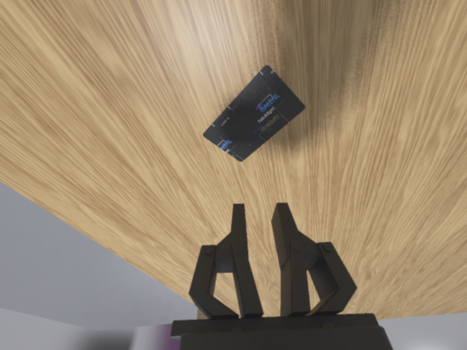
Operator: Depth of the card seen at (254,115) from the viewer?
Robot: Approx. 184 millimetres
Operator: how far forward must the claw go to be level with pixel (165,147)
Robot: Approx. 95 millimetres
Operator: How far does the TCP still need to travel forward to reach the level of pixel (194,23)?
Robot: Approx. 101 millimetres
